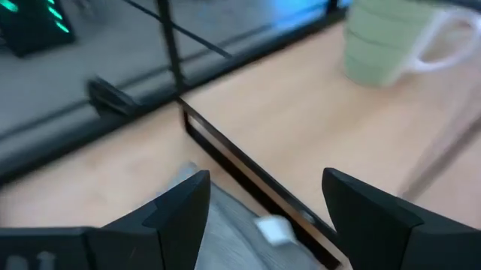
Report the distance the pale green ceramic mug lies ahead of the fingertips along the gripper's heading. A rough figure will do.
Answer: 136 mm
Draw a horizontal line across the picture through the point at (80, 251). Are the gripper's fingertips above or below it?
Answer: above
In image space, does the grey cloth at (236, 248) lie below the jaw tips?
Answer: yes
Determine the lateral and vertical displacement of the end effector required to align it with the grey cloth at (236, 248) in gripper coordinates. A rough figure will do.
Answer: left by 15 mm and down by 77 mm
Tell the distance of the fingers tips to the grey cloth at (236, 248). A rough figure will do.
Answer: 87 mm
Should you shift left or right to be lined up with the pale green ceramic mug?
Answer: right
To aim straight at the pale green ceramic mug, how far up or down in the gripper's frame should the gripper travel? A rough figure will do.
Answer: up by 74 mm
